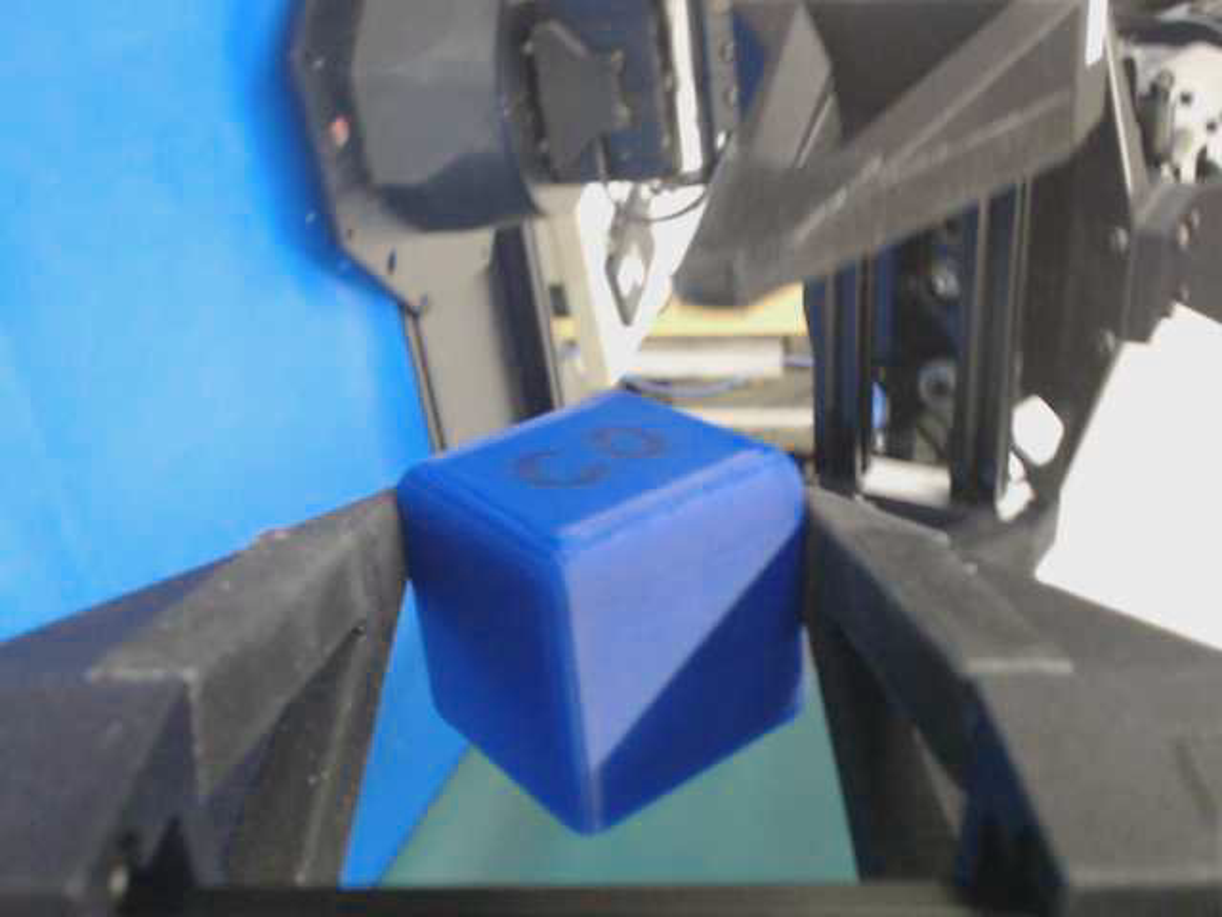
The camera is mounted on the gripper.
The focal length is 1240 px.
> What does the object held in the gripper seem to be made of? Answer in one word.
Plastic
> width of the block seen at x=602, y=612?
2.0 inches
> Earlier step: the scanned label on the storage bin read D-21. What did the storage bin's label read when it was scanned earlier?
The storage bin's label read D-21.
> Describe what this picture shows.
A dark gripper holds up a blue cube with faint markings on its top face, with dark machinery behind it and a bright blue surface to the left.
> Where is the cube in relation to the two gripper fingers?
The cube is held between the two gripper fingers.
